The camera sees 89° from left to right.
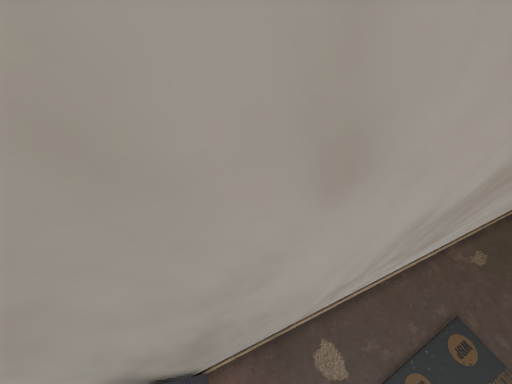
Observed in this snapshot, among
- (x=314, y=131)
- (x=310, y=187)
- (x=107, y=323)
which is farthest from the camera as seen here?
(x=107, y=323)

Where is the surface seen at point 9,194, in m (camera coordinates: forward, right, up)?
(0.066, -0.063, -0.001)

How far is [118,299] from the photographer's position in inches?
5.67

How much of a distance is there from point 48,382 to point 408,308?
1.36 meters

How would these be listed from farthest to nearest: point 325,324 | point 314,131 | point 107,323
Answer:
point 325,324, point 107,323, point 314,131

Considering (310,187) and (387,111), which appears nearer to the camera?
(387,111)

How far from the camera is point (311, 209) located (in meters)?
0.16

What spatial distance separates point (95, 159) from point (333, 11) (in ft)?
0.23

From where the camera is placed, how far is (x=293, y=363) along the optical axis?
108.3 centimetres

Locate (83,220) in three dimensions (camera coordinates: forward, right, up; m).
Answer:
(0.084, -0.056, -0.009)

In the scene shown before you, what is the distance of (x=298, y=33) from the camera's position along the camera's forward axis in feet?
0.21

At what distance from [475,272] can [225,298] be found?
1.53 metres

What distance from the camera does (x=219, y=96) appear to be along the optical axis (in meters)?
0.07

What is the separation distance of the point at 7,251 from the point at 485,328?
5.320 feet

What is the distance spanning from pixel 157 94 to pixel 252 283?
0.21 m

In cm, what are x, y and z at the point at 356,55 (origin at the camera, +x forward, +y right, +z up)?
(7.8, 3.0, 4.1)

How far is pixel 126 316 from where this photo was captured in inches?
6.71

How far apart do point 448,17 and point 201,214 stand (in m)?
0.11

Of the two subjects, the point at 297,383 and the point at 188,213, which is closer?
the point at 188,213

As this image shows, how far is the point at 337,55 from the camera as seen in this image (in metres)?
0.07

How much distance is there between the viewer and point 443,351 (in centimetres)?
108.6

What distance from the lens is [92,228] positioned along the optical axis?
0.09 m

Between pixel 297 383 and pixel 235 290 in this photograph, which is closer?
pixel 235 290
